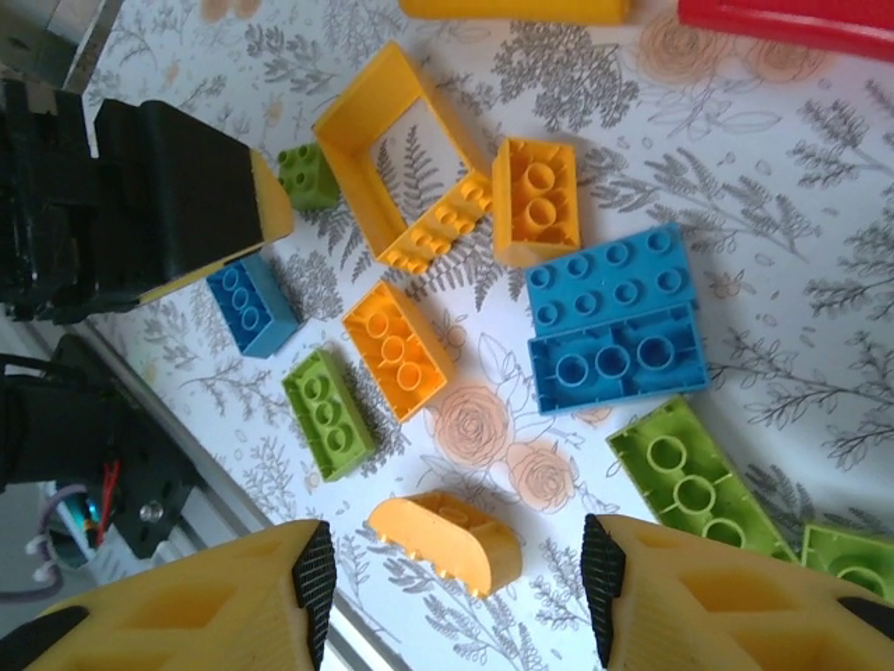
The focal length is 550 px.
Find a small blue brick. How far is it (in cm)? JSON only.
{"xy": [647, 355], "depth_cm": 20.3}
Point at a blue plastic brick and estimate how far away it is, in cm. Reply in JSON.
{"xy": [261, 322], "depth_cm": 30.8}
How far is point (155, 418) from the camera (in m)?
0.372
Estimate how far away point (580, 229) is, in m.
0.245
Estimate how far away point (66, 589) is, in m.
0.381
